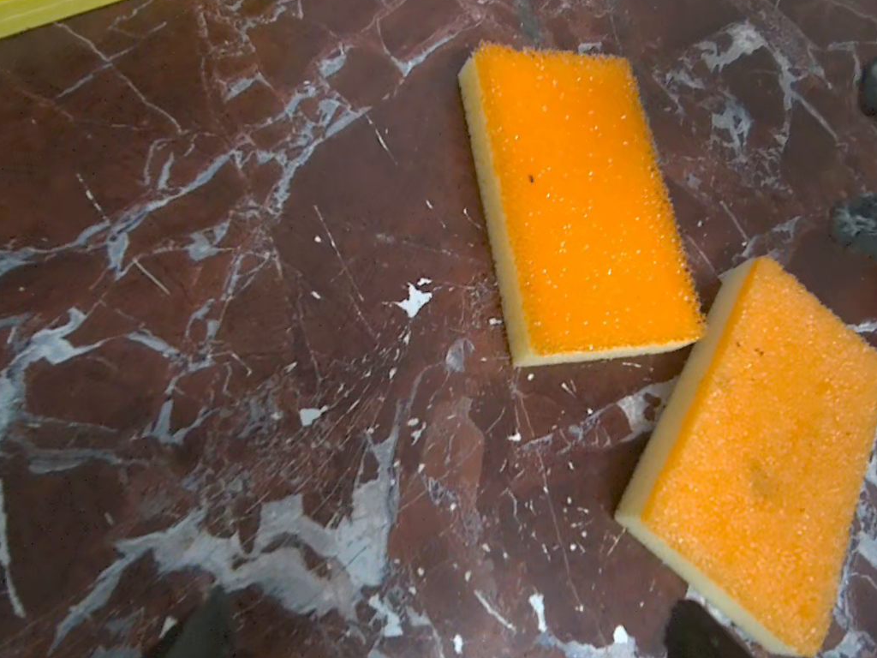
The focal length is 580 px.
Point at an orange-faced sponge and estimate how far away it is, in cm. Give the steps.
Location: (742, 496)
Edges: (666, 407), (858, 495)
Size in the image = √((858 − 666)² + (495 − 407)²) = 211 px
Physical size ≈ 7.3 cm
Depth = focal length × physical size / size in the image = 580 × 7.3 / 211 = 20.1 cm
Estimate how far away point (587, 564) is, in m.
0.189
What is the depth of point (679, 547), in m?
0.181
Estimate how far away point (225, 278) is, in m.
0.181
